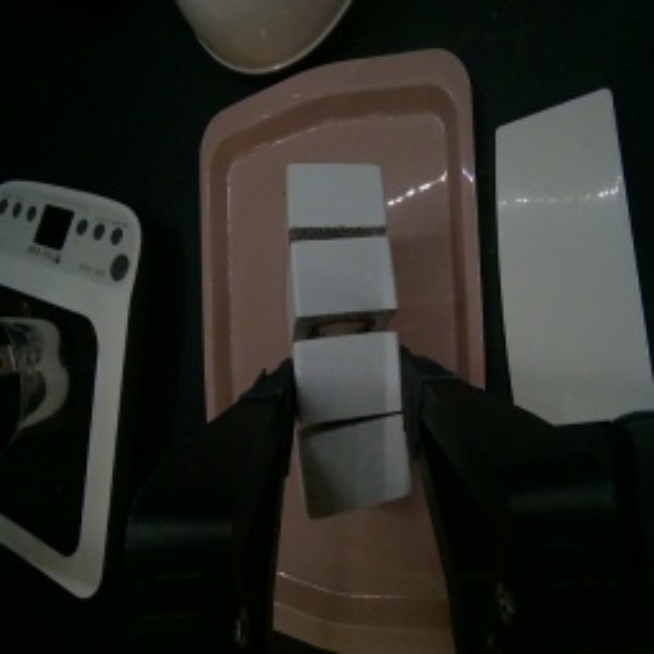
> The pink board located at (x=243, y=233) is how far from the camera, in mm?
242 mm.
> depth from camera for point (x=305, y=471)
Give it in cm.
12.7 cm.
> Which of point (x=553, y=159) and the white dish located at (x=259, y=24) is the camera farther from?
The white dish located at (x=259, y=24).
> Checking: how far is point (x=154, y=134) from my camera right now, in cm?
27.4 cm.
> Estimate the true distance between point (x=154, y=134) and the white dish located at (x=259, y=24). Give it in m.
0.107 m.
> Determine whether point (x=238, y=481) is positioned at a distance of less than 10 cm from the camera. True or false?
True.
